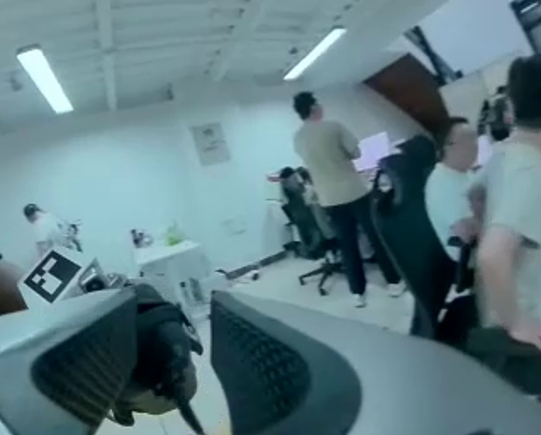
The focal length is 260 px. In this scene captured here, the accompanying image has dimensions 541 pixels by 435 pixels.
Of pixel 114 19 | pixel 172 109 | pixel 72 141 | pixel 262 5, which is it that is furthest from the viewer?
pixel 172 109

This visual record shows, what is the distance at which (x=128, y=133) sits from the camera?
9.783 feet

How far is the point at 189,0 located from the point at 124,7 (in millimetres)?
620

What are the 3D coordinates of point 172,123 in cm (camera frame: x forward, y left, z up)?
(330.4, 135.1, 134.8)

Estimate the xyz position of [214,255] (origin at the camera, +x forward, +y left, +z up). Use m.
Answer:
(3.469, 0.729, -0.530)

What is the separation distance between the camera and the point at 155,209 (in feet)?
10.33

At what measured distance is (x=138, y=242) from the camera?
2976 mm

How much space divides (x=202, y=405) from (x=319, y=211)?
5.992 feet

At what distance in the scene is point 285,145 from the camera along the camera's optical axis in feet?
13.54

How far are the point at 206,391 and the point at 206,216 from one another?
2234mm

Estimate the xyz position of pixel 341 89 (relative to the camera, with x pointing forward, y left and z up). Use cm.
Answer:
(502.1, -157.2, 247.9)

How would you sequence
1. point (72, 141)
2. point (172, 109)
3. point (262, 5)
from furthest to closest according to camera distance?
point (172, 109)
point (72, 141)
point (262, 5)

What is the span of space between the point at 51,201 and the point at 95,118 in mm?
1340

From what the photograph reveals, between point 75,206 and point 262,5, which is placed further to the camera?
point 75,206

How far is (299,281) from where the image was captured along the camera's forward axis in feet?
10.09

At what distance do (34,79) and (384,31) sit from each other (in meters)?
4.59

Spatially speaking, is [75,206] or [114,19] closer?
[114,19]

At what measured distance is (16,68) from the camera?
1.39 m

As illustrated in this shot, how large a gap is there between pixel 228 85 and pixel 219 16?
60.55 inches

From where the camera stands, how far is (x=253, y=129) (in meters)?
3.86

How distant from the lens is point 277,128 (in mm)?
4081

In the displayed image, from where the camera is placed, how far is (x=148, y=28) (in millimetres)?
1878

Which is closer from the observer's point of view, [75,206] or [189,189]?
[75,206]
